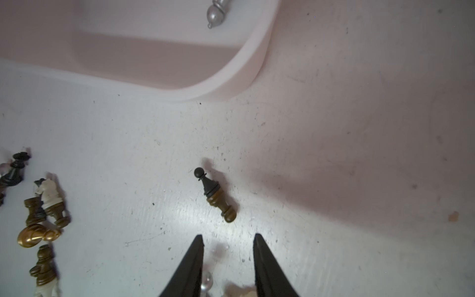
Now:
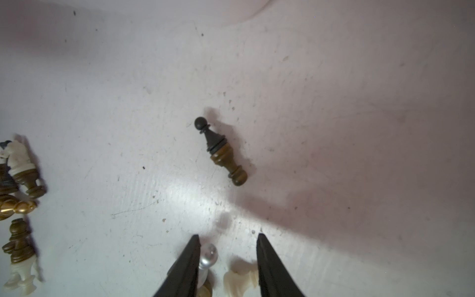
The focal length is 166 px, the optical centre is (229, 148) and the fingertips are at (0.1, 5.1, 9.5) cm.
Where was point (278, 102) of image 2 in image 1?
[258, 156]
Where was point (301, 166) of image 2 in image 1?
[278, 206]
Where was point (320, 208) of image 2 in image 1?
[296, 241]
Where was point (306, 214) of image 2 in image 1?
[284, 246]
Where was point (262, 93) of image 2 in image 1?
[246, 149]
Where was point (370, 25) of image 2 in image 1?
[324, 103]
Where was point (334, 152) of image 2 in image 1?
[303, 196]
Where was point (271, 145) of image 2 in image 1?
[255, 189]
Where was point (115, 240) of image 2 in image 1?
[128, 265]
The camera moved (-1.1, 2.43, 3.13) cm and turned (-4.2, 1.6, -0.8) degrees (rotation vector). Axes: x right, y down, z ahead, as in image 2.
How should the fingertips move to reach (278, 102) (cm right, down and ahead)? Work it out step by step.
Match in image 1: (258, 156)
Lens distortion: small, but non-square pixels can throw off triangulation
Depth ≈ 10.9 cm
Right of the camera ≈ 3.2 cm
Down from the camera ≈ -2.8 cm
From the fingertips = (right, down, depth) - fingertips = (3.2, -2.8, 10.9) - (0.1, 5.1, 9.5) = (3.1, -7.9, 1.4) cm
Between the fingers? no
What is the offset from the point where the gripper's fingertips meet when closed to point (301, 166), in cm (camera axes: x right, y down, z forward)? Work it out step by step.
Match in image 1: (278, 206)
Lens distortion: small
Corrected for the turn = (278, 206) rotated by (4.2, -1.6, 0.8) degrees = (271, 193)
Shift in x = 271 - 301 = -30 px
Pixels from centre = 271 - 229 = 42 px
Depth = (focal length * move right - pixels from centre * move ahead) / shift = (166 * (-1.1) - 42 * 3.13) / (-30) = (-182.6 - 131.46) / (-30) = -314.06 / (-30) = 10.5 cm
Right of the camera = (x - centre x) * depth / focal length = (301 - 229) * 10.5 / 166 = 4.6 cm
Down from the camera = (y - centre y) * depth / focal length = (166 - 148) * 10.5 / 166 = 1.1 cm
From the fingertips = (right, down, depth) - fingertips = (4.6, 1.1, 10.5) - (0.1, 5.1, 9.5) = (4.5, -4.0, 1.0) cm
Between the fingers? no
